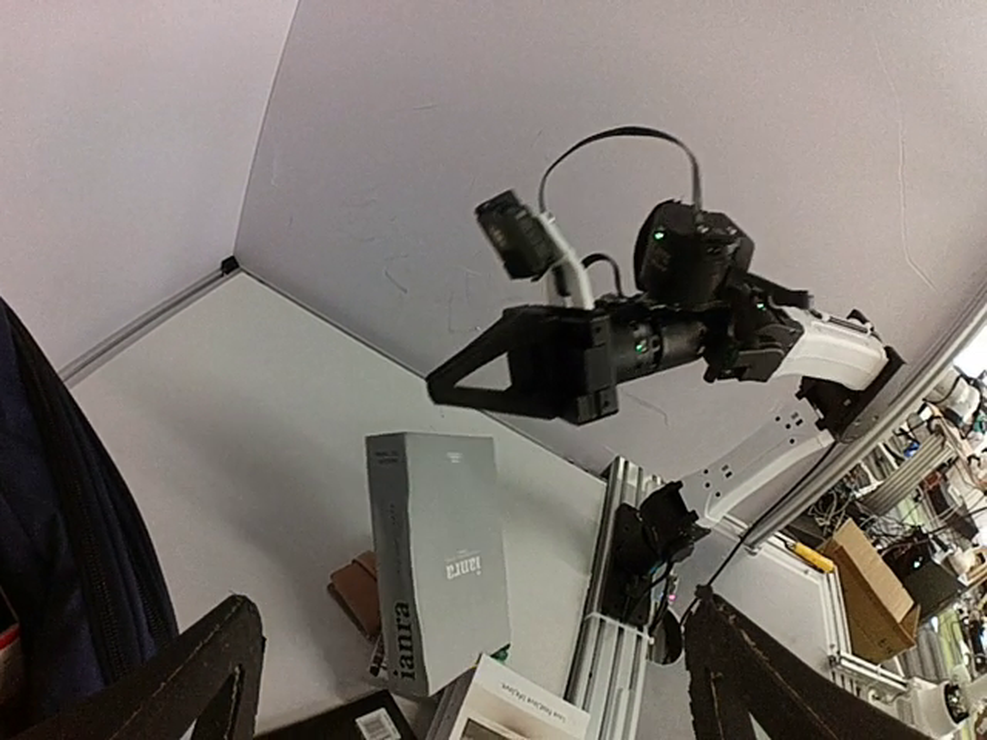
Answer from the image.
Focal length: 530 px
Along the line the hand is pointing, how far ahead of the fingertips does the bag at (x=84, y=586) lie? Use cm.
2.7 cm.
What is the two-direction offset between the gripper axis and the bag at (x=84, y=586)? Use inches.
Left 5.6 in and down 1.8 in.
